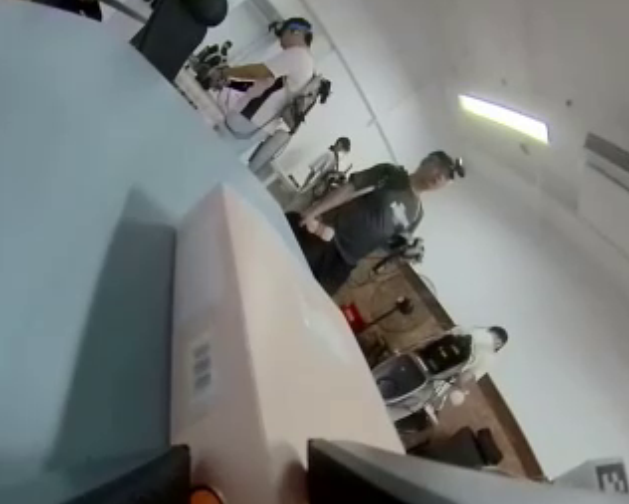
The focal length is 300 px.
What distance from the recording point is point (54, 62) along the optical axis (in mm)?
227

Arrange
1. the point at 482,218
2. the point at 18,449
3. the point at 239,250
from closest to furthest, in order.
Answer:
1. the point at 18,449
2. the point at 239,250
3. the point at 482,218

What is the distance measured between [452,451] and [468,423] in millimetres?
355

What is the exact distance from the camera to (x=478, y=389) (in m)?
2.656

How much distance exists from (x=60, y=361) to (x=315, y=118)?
12.886 feet

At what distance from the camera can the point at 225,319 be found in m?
0.140

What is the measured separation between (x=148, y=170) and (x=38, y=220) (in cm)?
18.0

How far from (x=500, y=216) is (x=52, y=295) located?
171.30 inches

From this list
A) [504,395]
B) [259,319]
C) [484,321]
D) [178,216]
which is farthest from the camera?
[484,321]

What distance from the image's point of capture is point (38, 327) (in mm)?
85

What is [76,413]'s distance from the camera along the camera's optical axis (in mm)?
79

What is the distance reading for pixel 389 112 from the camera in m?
3.859

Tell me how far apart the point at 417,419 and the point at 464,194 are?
303.6cm

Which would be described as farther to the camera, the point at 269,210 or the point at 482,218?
the point at 482,218

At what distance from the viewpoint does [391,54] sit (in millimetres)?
3446

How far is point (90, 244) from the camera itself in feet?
0.470

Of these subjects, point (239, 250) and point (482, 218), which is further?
point (482, 218)

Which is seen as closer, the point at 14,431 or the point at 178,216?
the point at 14,431

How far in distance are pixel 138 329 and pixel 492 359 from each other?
251.9cm

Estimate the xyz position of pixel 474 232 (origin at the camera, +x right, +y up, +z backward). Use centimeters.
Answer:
(199.6, 28.0, -373.3)

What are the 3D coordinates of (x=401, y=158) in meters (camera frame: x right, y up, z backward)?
(1.222, 1.305, -4.271)

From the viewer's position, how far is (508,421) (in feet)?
7.761

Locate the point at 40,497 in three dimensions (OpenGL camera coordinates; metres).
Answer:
(-0.081, -0.075, -0.048)
